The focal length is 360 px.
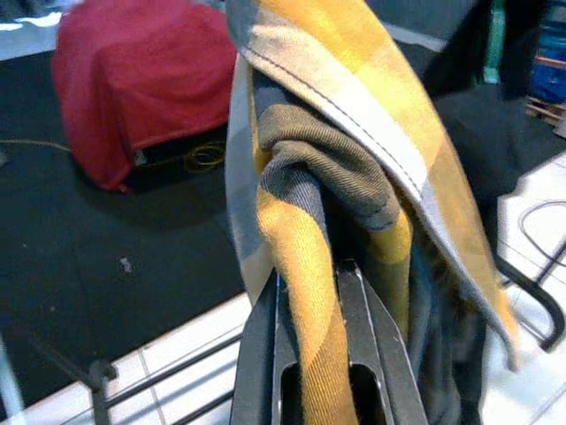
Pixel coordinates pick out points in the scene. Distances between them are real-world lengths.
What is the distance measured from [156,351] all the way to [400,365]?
36.81 inches

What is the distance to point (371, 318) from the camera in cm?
7.3

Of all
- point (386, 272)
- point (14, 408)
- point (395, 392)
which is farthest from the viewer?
point (14, 408)

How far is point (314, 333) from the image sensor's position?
6.6 centimetres

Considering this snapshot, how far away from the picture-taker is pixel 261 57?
3.85 inches

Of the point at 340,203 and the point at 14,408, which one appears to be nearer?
the point at 340,203

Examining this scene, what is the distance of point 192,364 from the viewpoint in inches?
33.33

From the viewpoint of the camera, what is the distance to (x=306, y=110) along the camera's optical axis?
88mm

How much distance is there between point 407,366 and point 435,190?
52 millimetres

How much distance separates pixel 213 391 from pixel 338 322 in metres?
0.849

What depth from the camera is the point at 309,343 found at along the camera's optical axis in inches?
2.56

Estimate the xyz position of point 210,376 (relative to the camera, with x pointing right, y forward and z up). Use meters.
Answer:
(-0.176, 0.828, -0.381)

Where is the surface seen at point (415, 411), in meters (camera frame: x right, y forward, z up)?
(0.023, 0.064, -0.035)

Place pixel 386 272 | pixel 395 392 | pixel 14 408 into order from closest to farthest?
pixel 395 392 < pixel 386 272 < pixel 14 408

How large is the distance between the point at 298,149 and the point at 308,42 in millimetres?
36

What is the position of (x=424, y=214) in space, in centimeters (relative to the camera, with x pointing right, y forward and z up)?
(3.6, 9.4, -0.1)

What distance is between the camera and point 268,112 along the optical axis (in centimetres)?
9.0

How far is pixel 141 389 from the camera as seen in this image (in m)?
0.812

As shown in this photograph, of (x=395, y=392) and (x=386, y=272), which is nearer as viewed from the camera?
(x=395, y=392)

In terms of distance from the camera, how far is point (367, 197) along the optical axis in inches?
3.14

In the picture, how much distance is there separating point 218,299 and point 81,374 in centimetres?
34.9

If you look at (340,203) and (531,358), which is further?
(531,358)

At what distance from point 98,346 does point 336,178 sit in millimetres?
1007
